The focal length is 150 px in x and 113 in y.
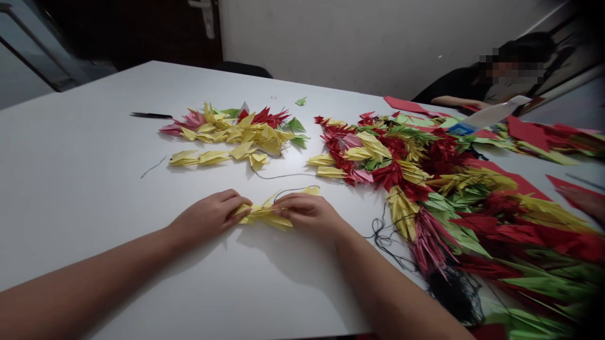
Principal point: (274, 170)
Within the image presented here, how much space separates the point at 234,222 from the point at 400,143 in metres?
0.512

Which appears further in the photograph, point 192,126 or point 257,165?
point 192,126

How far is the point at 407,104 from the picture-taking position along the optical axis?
37.89 inches

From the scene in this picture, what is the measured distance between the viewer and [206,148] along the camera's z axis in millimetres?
369

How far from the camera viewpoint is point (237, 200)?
229 millimetres

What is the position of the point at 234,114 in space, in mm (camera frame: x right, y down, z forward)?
(-124, -232, 463)

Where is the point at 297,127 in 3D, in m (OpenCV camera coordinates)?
(0.073, -0.179, 0.471)

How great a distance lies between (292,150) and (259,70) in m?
0.978

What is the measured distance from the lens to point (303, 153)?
40.7 centimetres

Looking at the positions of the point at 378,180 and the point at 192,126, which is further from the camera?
the point at 192,126

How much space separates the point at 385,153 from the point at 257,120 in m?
0.365

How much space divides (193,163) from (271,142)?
0.207 m

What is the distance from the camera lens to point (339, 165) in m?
0.365

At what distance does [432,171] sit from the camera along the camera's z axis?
41.3cm

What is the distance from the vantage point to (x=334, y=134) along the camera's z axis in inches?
17.54

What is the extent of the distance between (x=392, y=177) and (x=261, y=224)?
0.318 metres

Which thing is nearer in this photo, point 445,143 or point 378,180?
point 378,180

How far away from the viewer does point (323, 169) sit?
13.86 inches

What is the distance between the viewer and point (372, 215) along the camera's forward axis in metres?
0.302

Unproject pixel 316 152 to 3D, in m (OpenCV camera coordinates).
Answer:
(0.119, -0.068, 0.419)

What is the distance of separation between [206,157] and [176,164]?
0.060 metres
